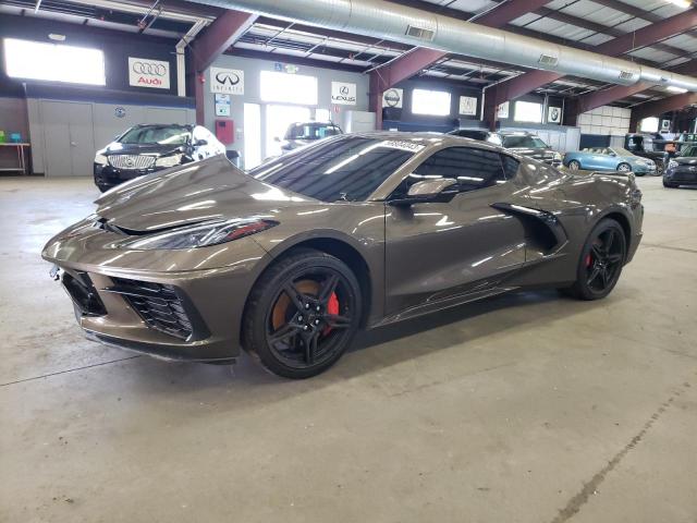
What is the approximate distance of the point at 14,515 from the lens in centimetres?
151

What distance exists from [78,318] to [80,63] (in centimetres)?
1526

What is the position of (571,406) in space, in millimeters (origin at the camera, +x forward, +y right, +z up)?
(2236, 965, -630)

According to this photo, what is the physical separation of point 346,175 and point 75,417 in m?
1.67

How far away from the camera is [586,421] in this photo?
2123 mm

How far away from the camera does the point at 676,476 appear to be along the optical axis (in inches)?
69.7

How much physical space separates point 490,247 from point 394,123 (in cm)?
1900

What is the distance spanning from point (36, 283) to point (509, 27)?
1725 centimetres

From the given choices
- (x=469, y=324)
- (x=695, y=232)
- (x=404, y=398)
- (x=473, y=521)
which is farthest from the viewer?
(x=695, y=232)

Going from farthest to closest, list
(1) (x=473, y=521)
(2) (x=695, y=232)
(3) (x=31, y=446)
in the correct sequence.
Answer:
(2) (x=695, y=232), (3) (x=31, y=446), (1) (x=473, y=521)

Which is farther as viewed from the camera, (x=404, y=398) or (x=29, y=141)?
(x=29, y=141)

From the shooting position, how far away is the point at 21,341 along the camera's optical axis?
2771 millimetres

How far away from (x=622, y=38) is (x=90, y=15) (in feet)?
57.7

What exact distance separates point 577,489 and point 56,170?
16.3m

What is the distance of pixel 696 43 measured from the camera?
68.1ft

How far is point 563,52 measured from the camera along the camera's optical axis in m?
15.2

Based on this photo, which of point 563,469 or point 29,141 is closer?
point 563,469

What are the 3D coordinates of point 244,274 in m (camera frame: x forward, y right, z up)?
(2.10, -0.42, -0.05)

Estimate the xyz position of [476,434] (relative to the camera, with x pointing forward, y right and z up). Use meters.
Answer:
(2.01, 0.50, -0.67)

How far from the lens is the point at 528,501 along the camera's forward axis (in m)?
1.63

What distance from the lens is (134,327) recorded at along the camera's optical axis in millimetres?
2125

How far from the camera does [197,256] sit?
6.70 ft

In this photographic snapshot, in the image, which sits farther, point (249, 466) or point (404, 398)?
point (404, 398)
